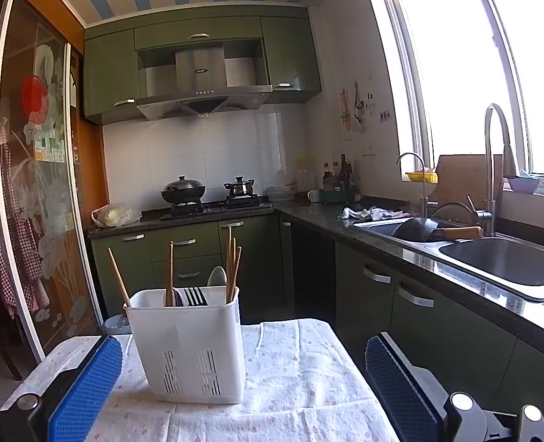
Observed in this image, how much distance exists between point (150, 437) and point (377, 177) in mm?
1764

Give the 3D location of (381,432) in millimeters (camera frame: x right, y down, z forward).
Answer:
(140, 246, 277)

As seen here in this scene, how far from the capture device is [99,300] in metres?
1.787

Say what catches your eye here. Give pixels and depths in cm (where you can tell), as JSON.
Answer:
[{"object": "sink", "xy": [507, 263]}, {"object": "pale spoon bowl", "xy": [217, 277], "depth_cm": 39.2}]

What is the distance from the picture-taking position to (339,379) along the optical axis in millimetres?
396

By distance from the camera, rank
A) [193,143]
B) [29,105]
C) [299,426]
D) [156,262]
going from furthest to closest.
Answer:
[193,143], [156,262], [29,105], [299,426]

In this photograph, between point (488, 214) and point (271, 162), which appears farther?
point (271, 162)

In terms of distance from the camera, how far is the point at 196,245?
1.913 metres

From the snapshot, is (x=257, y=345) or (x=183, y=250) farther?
(x=183, y=250)

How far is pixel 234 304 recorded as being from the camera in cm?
33.5

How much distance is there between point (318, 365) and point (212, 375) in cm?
17.9

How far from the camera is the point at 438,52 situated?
120.2 centimetres

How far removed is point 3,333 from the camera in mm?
1221

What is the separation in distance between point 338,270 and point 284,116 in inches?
69.57

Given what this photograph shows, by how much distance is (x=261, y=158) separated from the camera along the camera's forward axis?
250.8 centimetres

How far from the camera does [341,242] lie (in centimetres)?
104.8

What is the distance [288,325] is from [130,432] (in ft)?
1.223

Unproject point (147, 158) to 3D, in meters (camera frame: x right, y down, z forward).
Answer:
(-1.001, -0.530, 2.290)
